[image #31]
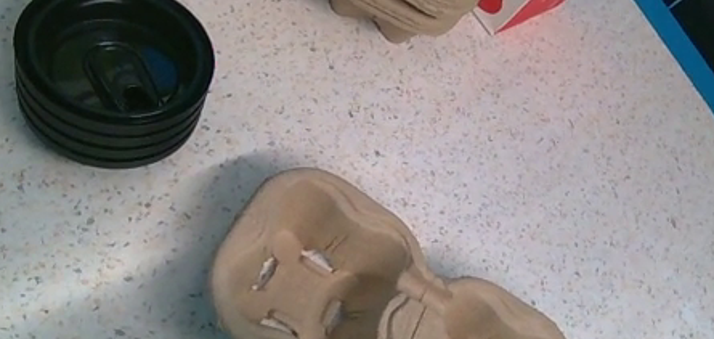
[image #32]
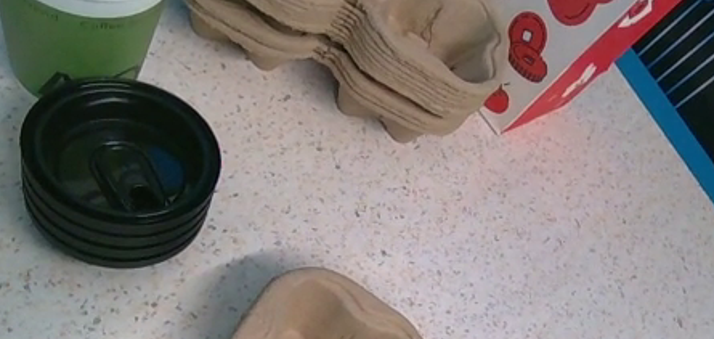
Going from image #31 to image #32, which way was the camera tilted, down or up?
up
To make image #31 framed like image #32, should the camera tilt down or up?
up
